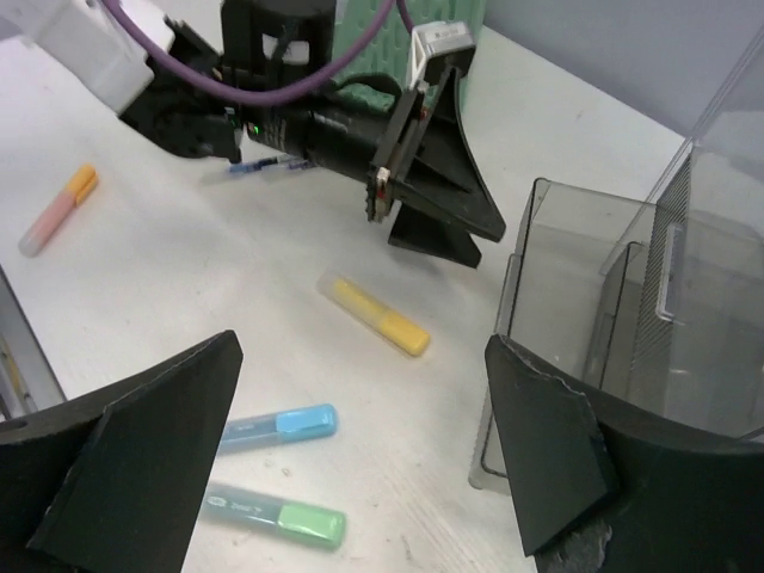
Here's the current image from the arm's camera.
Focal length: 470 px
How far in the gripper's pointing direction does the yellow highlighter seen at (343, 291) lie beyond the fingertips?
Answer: 19.0 centimetres ahead.
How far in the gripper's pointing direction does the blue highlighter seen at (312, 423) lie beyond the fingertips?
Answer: 6.6 centimetres ahead.
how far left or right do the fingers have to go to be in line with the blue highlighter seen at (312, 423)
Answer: 4.8 centimetres left or so.
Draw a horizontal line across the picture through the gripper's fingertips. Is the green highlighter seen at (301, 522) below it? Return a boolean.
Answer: True.
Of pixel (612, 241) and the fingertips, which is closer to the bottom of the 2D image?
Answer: The fingertips are nearer the bottom of the 2D image than pixel (612, 241).
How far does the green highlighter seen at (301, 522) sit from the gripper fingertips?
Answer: That's about 23.8 centimetres.
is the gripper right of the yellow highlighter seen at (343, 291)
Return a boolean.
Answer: True
